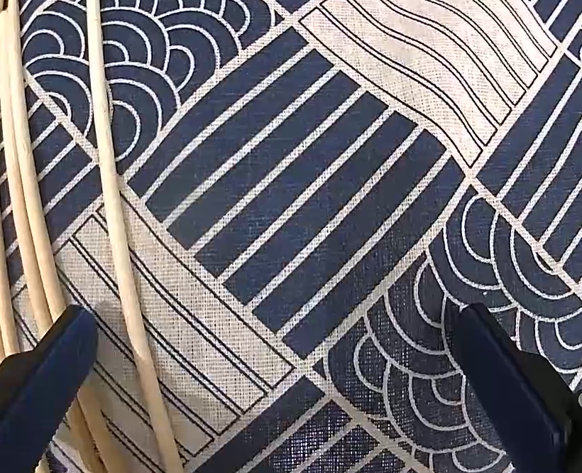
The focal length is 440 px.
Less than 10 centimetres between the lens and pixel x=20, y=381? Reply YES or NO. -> YES
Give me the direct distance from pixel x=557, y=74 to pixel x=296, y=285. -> 11.9 centimetres
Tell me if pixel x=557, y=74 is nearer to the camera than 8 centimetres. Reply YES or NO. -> NO
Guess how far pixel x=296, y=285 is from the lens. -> 11.7 centimetres
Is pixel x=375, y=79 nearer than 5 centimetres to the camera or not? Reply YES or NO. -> NO
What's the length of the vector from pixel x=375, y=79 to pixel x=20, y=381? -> 12.4 centimetres
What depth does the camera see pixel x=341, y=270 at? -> 11.7 centimetres
